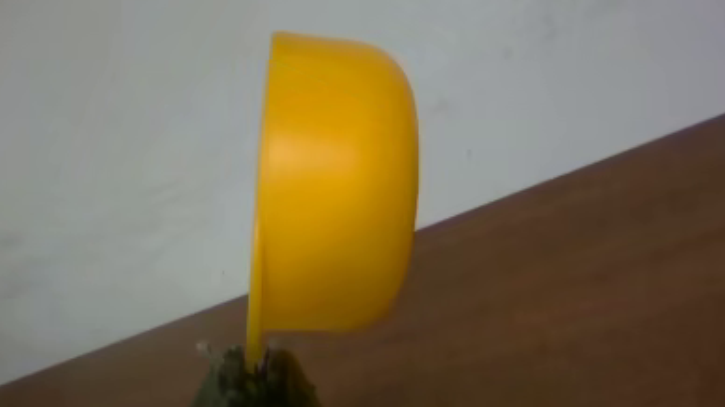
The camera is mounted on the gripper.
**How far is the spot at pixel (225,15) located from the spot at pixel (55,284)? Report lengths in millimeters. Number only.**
374

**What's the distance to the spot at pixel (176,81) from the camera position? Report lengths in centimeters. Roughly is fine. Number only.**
47

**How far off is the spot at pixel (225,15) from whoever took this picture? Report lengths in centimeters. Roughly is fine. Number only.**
44

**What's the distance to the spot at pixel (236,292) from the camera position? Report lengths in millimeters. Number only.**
610

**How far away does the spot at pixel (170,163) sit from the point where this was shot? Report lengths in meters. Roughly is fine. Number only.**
0.52

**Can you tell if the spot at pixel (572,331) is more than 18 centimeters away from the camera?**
yes

